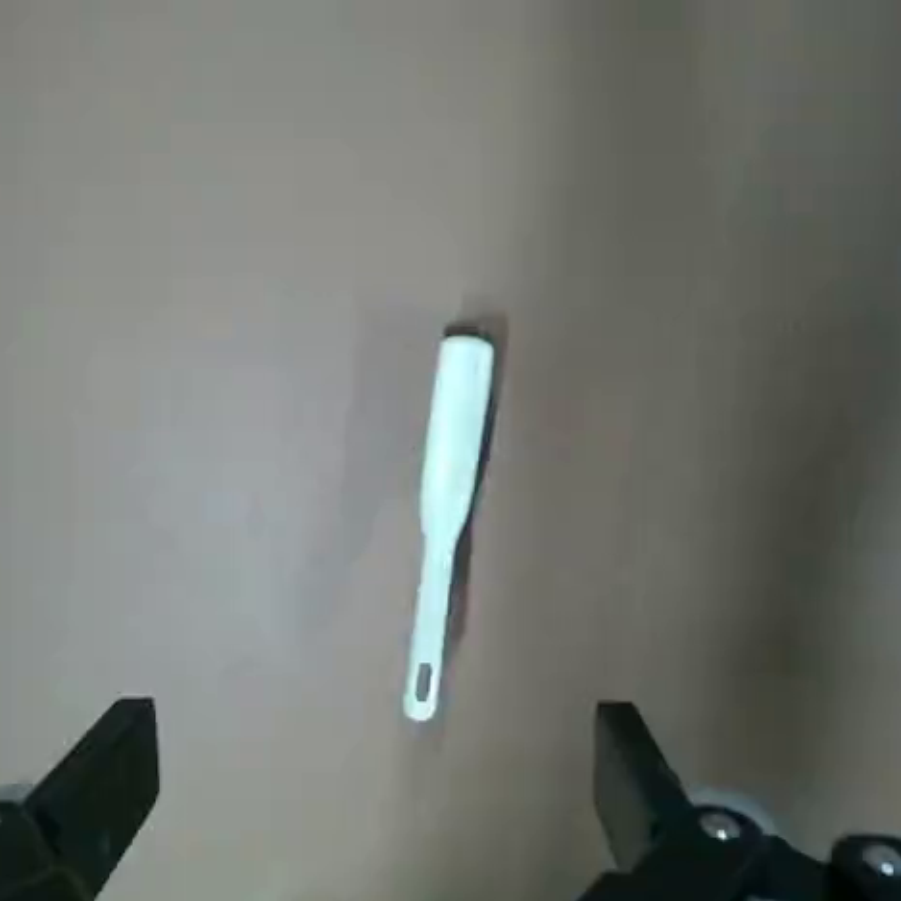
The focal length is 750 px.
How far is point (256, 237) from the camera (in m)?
0.56
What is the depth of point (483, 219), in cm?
55.8
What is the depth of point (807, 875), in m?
0.10
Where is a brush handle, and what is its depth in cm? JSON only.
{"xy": [427, 644], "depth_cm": 53.3}
